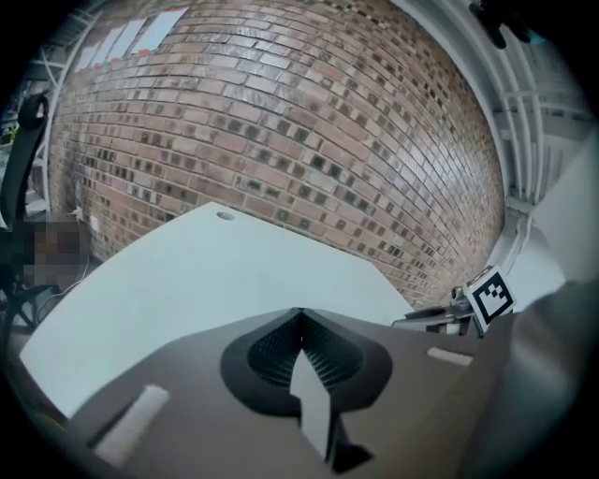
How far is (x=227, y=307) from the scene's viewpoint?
171 mm

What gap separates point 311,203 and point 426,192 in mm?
659

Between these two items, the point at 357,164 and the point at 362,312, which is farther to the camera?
the point at 357,164

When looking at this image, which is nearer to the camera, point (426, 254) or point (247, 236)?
point (247, 236)

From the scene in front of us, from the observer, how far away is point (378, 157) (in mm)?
498

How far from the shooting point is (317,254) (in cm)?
47.5

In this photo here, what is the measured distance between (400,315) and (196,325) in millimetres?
491

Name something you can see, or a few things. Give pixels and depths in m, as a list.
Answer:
- table (207, 275): 0.200 m

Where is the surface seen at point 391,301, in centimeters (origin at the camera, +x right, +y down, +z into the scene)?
(30.9, 21.1, 39.2)

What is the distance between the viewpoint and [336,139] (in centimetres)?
45.6

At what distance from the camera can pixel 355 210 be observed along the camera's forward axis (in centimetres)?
58.5

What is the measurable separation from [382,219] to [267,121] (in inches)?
25.46

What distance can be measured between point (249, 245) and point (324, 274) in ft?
0.697

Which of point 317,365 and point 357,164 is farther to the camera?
point 357,164

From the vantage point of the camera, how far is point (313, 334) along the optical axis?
0.087 metres

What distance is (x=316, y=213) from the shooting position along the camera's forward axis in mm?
571

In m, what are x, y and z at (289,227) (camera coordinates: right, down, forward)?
(-0.036, -0.044, 0.580)

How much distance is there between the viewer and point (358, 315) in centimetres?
27.2
